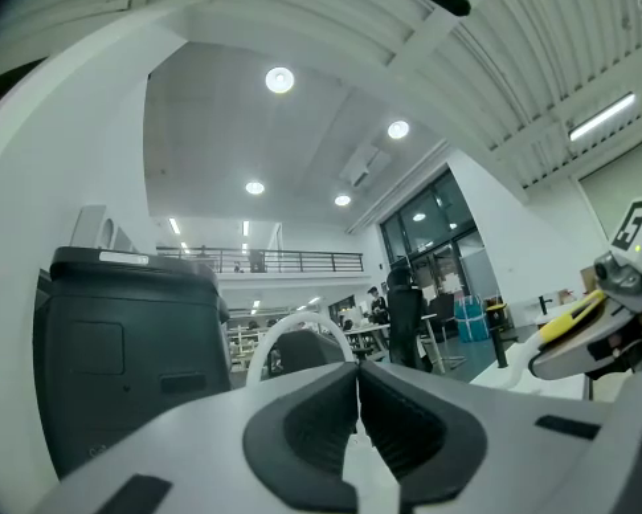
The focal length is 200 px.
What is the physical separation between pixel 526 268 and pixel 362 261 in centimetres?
523.9

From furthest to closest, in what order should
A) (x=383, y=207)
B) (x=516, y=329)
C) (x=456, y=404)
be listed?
(x=383, y=207) → (x=516, y=329) → (x=456, y=404)

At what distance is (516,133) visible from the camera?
1.596 metres

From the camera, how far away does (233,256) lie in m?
6.005

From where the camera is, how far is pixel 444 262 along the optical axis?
5.007 m

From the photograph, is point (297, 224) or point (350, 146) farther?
point (297, 224)

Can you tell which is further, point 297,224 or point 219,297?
point 297,224

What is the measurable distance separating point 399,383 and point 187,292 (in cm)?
61.9

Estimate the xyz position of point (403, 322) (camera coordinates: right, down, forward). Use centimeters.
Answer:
(54.8, 44.8, 122.6)

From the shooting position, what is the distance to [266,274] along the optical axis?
6081 mm

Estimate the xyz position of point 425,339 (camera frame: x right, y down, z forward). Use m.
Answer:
(1.310, 1.065, 2.180)

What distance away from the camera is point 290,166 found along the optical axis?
499.5 cm

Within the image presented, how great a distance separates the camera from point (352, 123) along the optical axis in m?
4.084

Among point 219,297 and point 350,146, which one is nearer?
point 219,297

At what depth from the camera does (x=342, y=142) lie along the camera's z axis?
179.59 inches

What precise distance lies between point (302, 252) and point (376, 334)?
495.0 cm

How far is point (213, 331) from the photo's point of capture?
55.8 cm

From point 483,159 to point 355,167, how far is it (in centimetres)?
381.1

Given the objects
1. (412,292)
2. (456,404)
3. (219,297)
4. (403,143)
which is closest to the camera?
(456,404)

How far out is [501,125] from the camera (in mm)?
1583

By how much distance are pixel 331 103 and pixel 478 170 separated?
3720 mm

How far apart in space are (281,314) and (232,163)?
4.403 m

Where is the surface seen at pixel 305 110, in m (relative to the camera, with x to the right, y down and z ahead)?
(-0.419, -3.029, 3.682)
